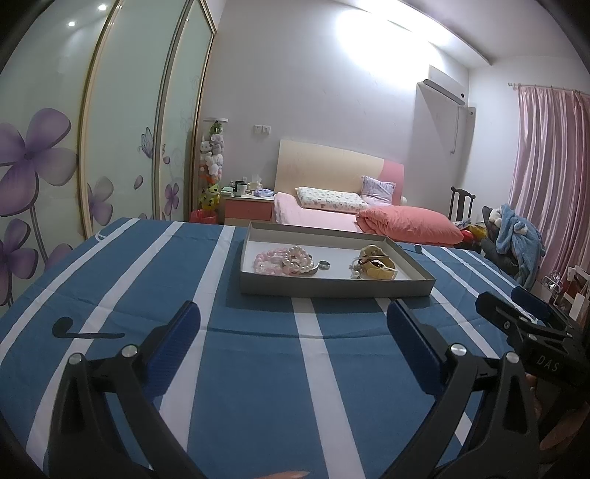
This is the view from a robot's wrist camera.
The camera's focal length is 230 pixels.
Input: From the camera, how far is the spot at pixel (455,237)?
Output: 1.32 metres
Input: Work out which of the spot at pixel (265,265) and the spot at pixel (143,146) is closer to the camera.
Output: the spot at pixel (265,265)
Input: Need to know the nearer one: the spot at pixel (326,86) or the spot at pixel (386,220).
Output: the spot at pixel (386,220)
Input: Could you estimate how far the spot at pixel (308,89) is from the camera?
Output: 2.00 metres
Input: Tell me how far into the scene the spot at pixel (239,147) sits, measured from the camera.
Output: 2.15 metres
